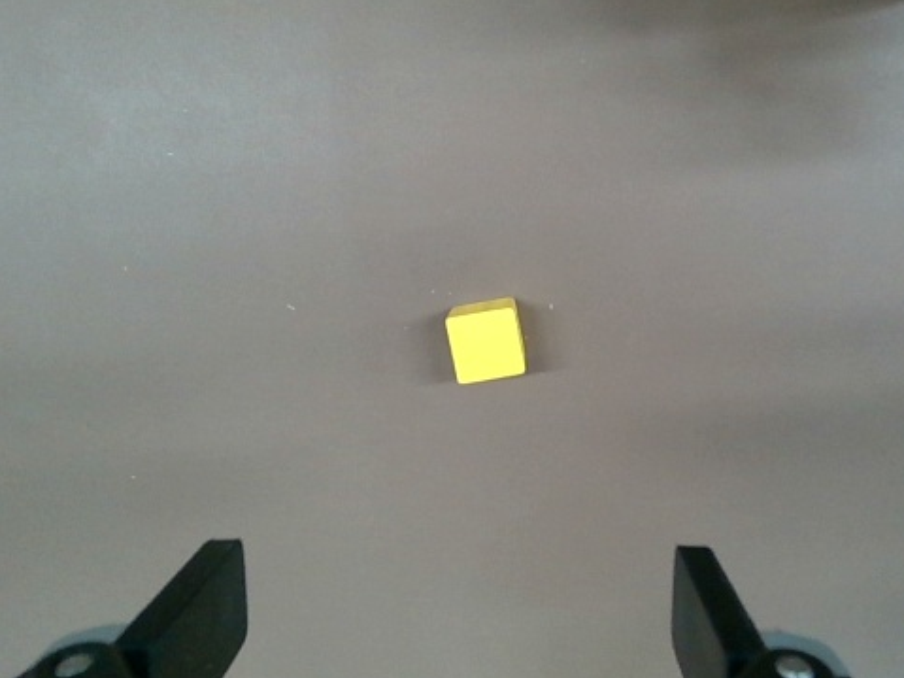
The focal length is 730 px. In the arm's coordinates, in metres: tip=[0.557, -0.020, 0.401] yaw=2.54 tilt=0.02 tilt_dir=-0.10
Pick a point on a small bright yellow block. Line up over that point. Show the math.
Small bright yellow block: at (482, 331)
Going straight down, the gripper lands at: (502, 319)
Offset right in the image ≈ -0.014 m
Offset up in the image ≈ -0.008 m
Image right, in the arm's axes = (cos(yaw), sin(yaw)) = (cos(2.54), sin(2.54)) = (-0.824, 0.566)
Image up, in the arm's axes = (-sin(yaw), cos(yaw)) = (-0.566, -0.824)
Move = offset right × image right + offset up × image up = -0.014 × (-0.824, 0.566) + (-0.008) × (-0.566, -0.824) = (0.016, -0.001) m
New position = tip + move = (0.557, -0.020) + (0.016, -0.001) = (0.573, -0.021) m
Length of the move = √(0.016² + (-0.001)²) = 0.016 m
Lined up before moving (within 0.02 m)? 0.016 < 0.02, so yes
